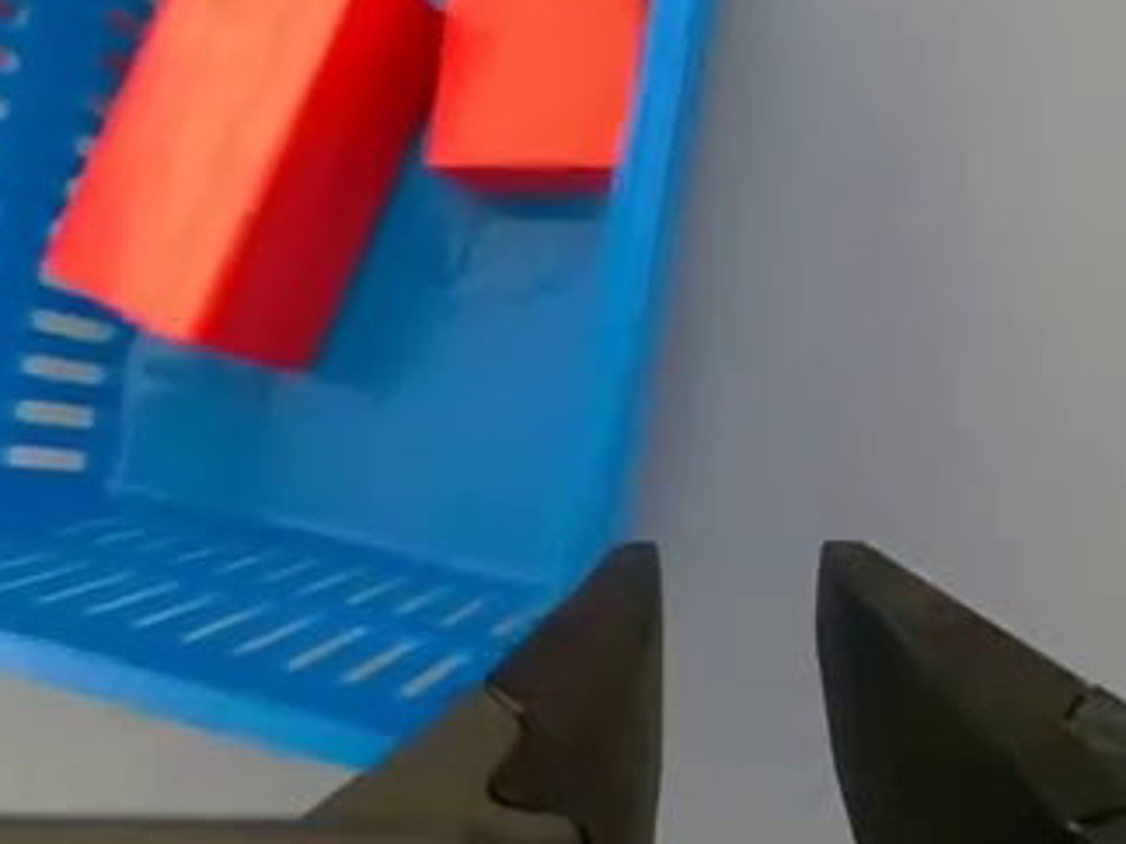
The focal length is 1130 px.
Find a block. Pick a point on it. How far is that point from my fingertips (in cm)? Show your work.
Where the fingertips would meet: pixel (738, 580), depth ≈ 10.9 cm
Block: pixel (263, 120), depth ≈ 15.3 cm
Forward = object depth − fingertip depth = 15.3 − 10.9 = 4.4 cm
Right of the fingertips ≈ -6.0 cm
Down from the fingertips ≈ -5.5 cm
Straight-line distance = √(forward² + right² + down²) = √(4.4² + (-6.0)² + (-5.5)²) = 9.3 cm
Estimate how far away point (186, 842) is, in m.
0.04
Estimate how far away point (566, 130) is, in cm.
15.5
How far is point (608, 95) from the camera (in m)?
0.15
